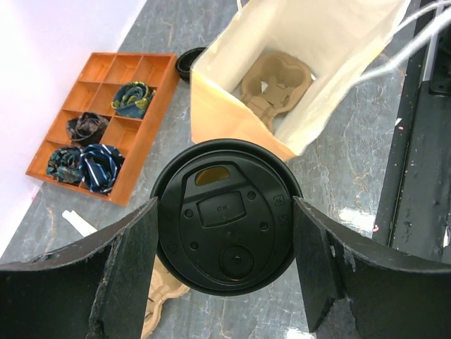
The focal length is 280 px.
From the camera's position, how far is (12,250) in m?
0.61

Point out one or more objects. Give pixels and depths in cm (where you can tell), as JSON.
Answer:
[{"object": "takeout coffee", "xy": [225, 219], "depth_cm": 14.4}, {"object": "moulded cardboard carrier", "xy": [275, 88], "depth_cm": 47.7}, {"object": "white paper bag", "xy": [349, 49]}]

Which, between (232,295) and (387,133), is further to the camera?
(387,133)

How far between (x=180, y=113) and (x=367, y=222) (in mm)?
421

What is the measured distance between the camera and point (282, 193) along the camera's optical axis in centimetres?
14.2

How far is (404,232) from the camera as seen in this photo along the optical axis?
39.4 cm

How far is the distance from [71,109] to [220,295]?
660mm

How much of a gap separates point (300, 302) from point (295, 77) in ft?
1.15

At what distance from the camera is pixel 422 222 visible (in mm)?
391

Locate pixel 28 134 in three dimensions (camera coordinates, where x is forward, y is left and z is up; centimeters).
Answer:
(62.3, 45.7, 8.2)

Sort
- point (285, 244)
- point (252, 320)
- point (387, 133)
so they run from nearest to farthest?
point (285, 244) < point (252, 320) < point (387, 133)

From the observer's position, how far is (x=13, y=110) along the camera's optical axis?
585 mm

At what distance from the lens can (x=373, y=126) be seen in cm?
46.5

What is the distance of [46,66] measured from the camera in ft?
2.05

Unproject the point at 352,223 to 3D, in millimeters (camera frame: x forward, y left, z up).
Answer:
(420, -187, -81)

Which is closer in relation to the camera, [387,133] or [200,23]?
[387,133]

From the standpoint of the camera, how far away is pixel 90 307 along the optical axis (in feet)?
0.24

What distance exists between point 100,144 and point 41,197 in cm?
24.1
